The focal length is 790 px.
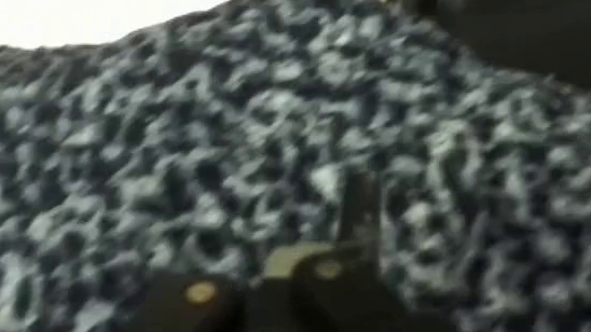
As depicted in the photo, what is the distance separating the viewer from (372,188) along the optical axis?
0.15 meters

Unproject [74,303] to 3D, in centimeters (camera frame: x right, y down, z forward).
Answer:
(-6.1, 3.8, 23.6)

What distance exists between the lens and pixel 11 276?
0.814 ft

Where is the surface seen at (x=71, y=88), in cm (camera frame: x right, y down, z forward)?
(-7.1, -2.5, 26.3)

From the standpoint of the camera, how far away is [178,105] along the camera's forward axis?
0.25 metres

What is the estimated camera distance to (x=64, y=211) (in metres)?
0.25

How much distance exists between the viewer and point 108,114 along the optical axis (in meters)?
0.26

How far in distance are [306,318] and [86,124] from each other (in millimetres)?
160

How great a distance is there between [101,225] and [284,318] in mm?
138

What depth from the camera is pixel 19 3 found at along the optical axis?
1.382ft

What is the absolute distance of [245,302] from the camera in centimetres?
12.1

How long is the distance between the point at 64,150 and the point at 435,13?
0.570 ft

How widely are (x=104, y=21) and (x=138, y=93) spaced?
16.4cm

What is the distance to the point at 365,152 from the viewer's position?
0.21m

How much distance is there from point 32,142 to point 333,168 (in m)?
0.10

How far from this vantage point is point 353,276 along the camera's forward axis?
0.386ft

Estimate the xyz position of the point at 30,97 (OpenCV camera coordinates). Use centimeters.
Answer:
(-8.4, -2.3, 26.6)

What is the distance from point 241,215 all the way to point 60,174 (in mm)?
61
